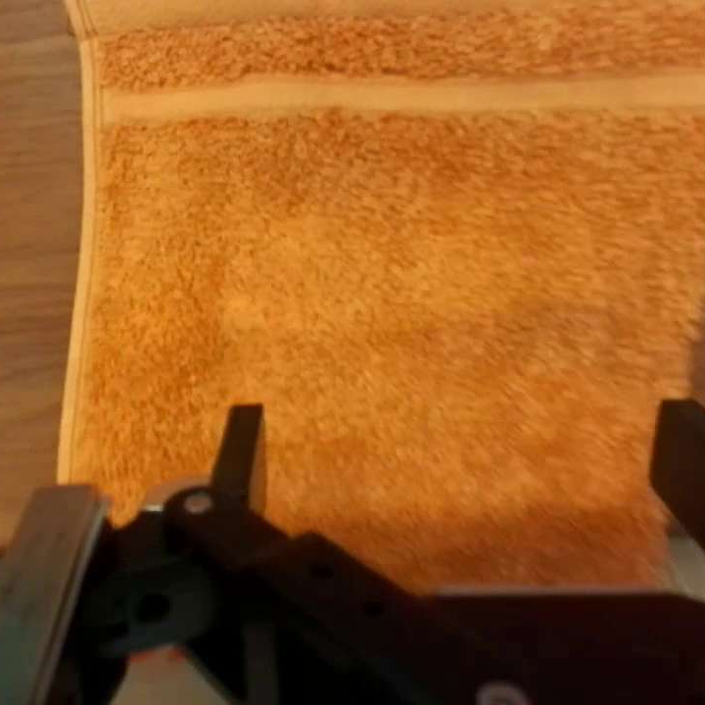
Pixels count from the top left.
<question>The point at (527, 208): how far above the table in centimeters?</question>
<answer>Approx. 0.0 cm.</answer>
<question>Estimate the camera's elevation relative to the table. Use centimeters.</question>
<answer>Approx. 21.9 cm.</answer>
